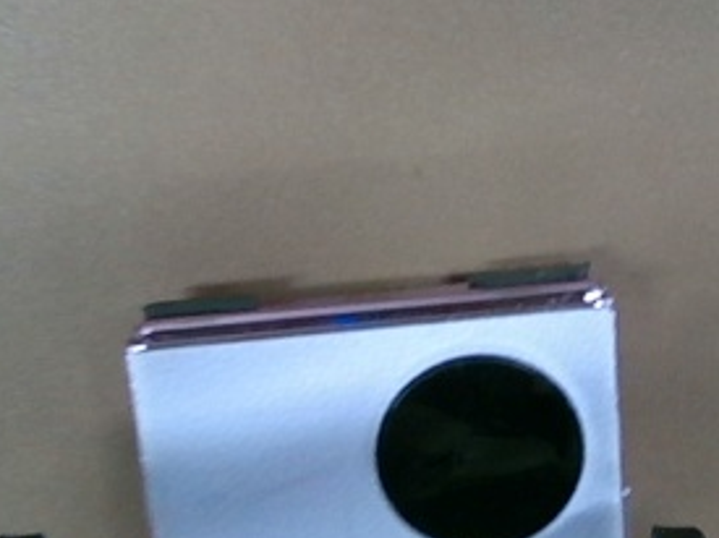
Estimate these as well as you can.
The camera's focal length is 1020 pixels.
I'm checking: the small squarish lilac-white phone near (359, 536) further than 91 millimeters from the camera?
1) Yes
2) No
1
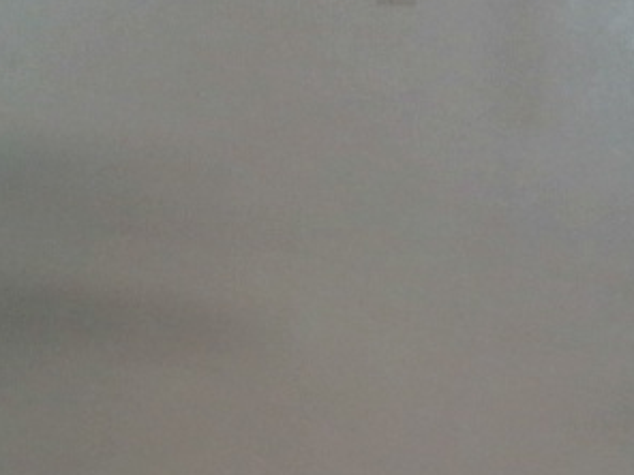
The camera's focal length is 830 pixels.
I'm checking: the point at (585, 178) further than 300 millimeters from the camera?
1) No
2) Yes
2
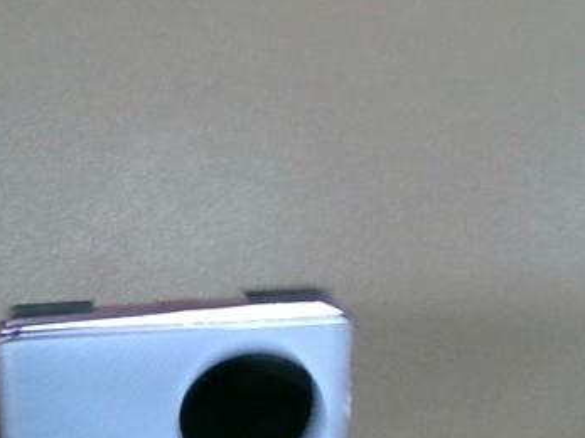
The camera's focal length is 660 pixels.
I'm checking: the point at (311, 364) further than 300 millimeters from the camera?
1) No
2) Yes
1
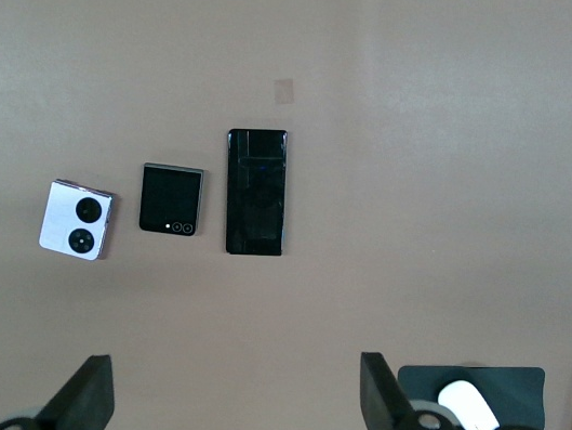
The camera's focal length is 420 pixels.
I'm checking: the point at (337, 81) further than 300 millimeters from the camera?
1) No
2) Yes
2
